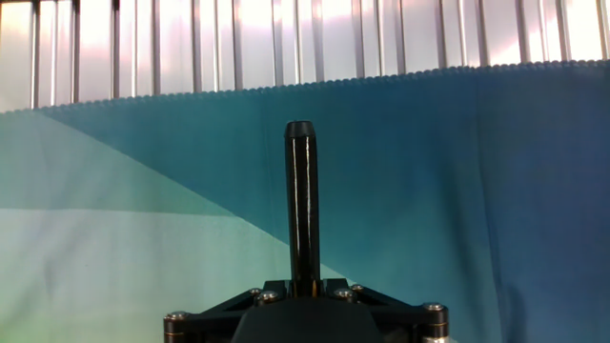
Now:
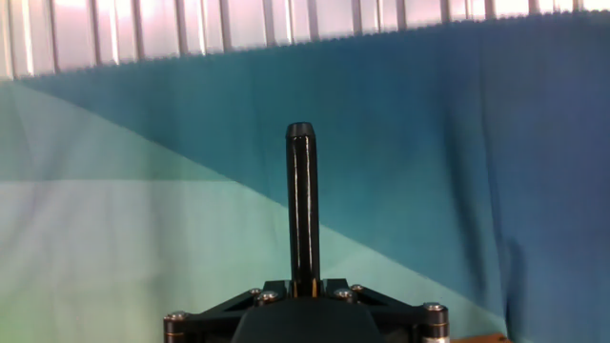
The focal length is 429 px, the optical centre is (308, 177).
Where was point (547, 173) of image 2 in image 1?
[546, 219]
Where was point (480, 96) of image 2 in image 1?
[478, 142]
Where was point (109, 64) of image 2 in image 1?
[125, 97]
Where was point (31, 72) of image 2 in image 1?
[52, 104]
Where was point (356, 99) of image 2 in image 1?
[359, 140]
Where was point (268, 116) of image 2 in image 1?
[273, 154]
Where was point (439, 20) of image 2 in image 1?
[439, 70]
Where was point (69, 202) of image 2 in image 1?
[74, 230]
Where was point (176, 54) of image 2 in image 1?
[190, 92]
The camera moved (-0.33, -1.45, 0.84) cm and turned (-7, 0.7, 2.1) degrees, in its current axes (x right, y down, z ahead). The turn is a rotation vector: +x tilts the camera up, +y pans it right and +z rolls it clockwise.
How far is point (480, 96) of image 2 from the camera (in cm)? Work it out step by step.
Match in image 1: (478, 142)
Lens distortion: small
Corrected for the turn = (478, 142) rotated by (7, -0.7, -2.1) degrees = (473, 82)
Parallax in y = 82 - 96 = -14 px
Pixels from centre = 82 - 177 = -95 px
Depth = (focal length × move down - pixels from centre × move ahead) / parallax = (429 × (-1.45) - (-95) × 0.84) / (-14) = (-622.05 - (-79.8)) / (-14) = -542.25 / (-14) = 38.7 cm
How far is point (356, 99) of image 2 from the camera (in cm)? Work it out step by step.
Match in image 1: (359, 140)
Lens distortion: small
Corrected for the turn = (359, 140) rotated by (7, -0.7, -2.1) degrees = (352, 85)
Parallax in y = 85 - 99 = -14 px
Pixels from centre = 85 - 177 = -92 px
Depth = (focal length × move down - pixels from centre × move ahead) / parallax = (429 × (-1.45) - (-92) × 0.84) / (-14) = (-622.05 - (-77.28)) / (-14) = -544.77 / (-14) = 38.9 cm
